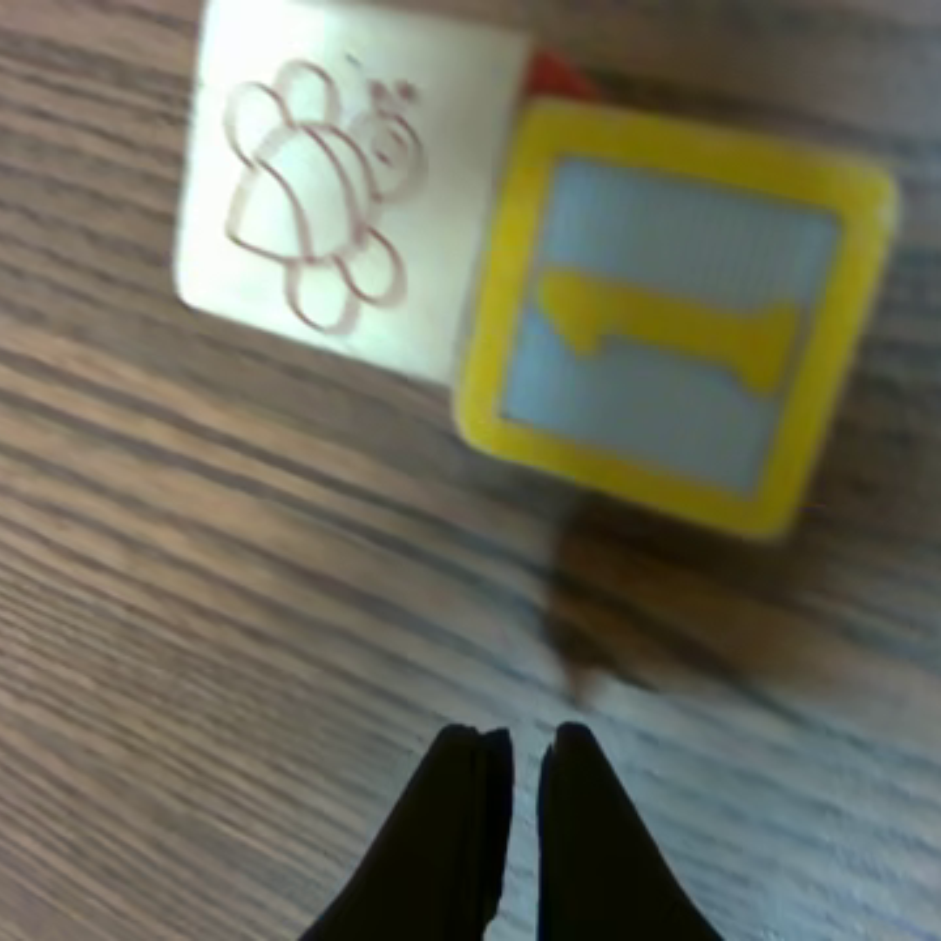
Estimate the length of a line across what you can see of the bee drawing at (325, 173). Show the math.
Physical span ≈ 2.2 cm
Endpoints: (325, 69), (325, 333)
Span in the image = 333 − 69 = 264 px
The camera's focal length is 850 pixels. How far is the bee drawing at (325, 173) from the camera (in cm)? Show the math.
Depth = focal length × physical span ÷ span in the image = 850 × 2.2 ÷ 264 = 7.1 cm
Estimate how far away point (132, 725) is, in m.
0.139
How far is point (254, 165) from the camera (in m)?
0.076
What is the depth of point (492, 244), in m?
0.071
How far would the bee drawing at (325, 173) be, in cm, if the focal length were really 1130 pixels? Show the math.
Depth = focal length × physical span ÷ span in the image = 1130 × 2.2 ÷ 264 = 9.4 cm
